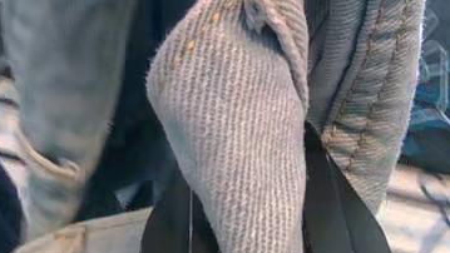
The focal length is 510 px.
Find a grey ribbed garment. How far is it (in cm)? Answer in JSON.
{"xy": [226, 82], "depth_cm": 6.5}
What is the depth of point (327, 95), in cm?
9.7
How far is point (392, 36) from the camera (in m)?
0.09
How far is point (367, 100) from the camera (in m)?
0.10
